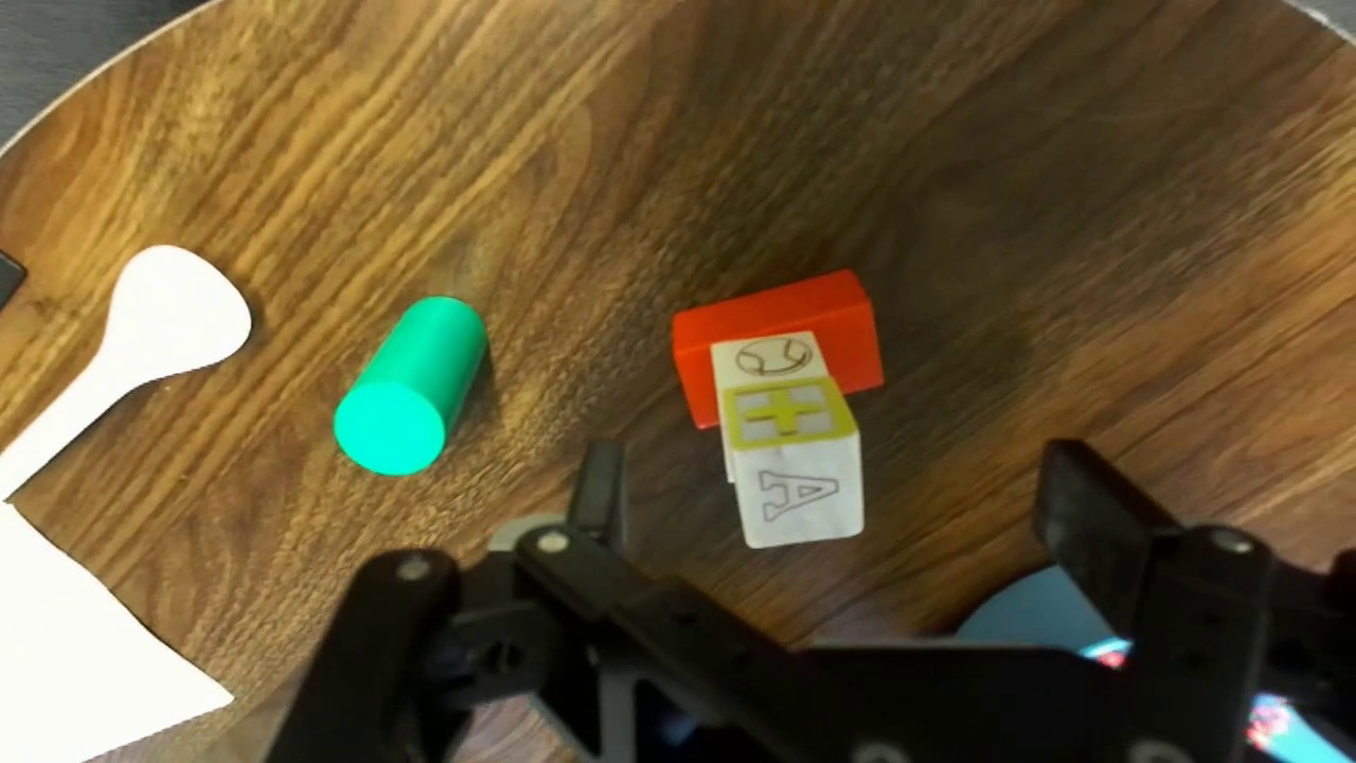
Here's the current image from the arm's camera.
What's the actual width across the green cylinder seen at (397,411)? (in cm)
2.8cm
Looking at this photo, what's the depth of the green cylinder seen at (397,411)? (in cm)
20.1cm
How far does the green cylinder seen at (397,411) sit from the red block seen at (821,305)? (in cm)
12.3cm
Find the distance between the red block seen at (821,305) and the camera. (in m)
0.231m
